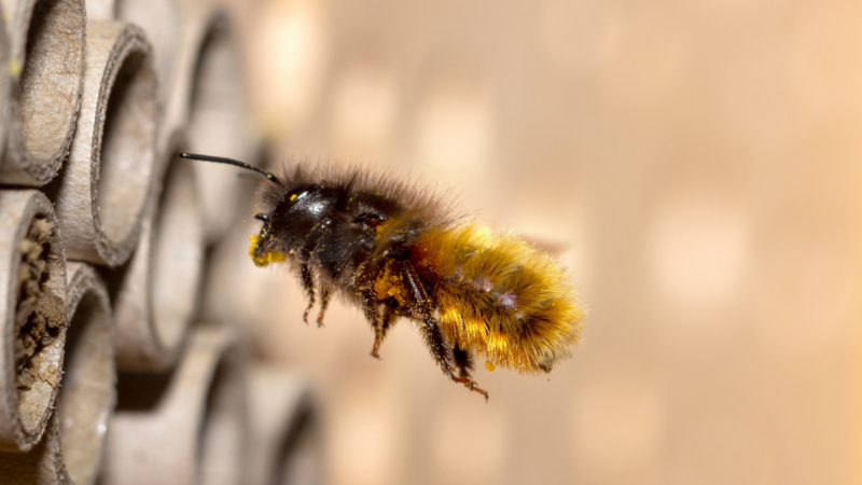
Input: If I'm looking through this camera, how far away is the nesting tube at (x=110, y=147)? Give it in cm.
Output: Its depth is about 4.9 centimeters.
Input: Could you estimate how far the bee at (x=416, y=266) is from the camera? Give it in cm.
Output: The camera is 4.5 centimeters from the bee at (x=416, y=266).
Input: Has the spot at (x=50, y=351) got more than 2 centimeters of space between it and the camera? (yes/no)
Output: Yes
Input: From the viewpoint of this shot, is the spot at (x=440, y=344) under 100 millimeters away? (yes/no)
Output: Yes
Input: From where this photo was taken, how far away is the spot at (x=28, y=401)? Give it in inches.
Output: It's roughly 1.6 inches from the lens.
